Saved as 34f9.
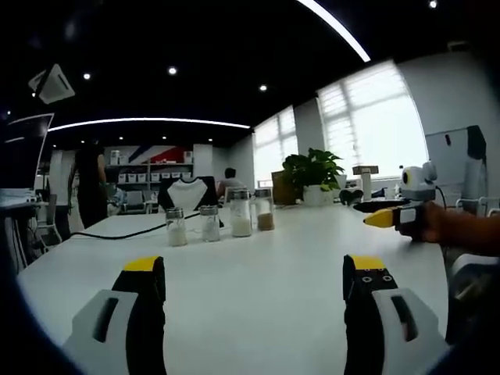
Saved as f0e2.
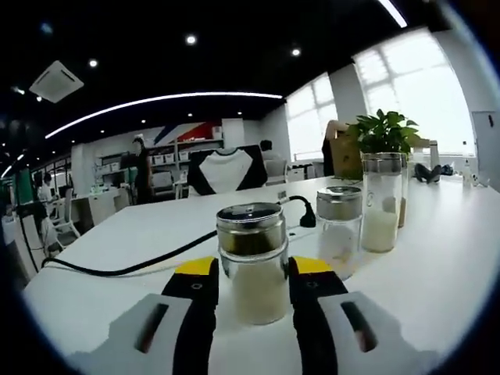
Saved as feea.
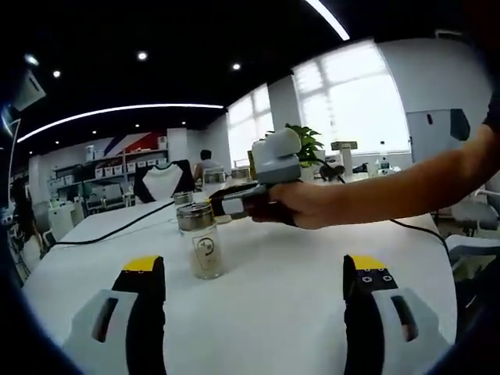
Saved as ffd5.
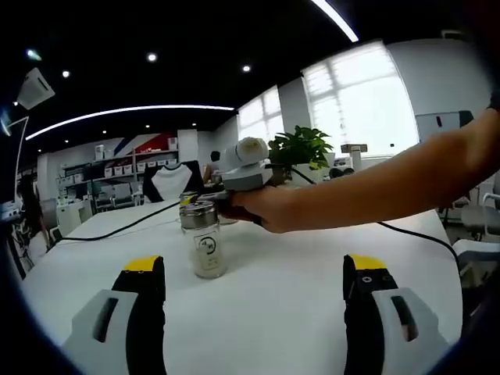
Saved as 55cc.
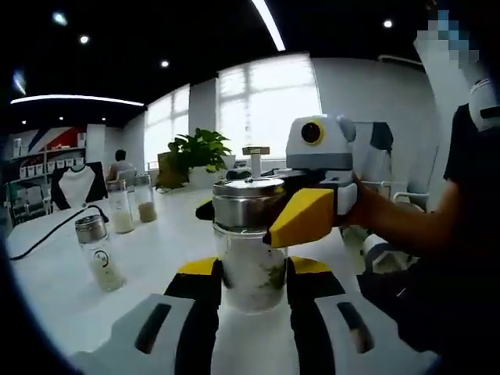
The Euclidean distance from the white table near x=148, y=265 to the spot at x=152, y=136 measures 4.19 metres.
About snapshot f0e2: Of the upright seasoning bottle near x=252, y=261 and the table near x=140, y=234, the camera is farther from the table.
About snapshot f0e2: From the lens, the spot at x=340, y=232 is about 0.12 metres away.
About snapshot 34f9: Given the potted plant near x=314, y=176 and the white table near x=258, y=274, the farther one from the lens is the potted plant.
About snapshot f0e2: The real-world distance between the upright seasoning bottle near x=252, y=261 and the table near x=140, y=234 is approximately 0.33 metres.
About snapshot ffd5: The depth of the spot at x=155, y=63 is 1.86 metres.
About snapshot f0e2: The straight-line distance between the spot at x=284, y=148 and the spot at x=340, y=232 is 4.43 metres.
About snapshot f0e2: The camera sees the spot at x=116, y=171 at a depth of 3.43 metres.
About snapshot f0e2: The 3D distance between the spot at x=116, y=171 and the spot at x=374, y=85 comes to 6.12 metres.
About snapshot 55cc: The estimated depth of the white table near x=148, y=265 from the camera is 0.18 metres.
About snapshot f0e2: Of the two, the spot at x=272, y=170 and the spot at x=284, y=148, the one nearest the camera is the spot at x=272, y=170.
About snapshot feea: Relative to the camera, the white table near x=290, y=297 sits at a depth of 0.13 metres.
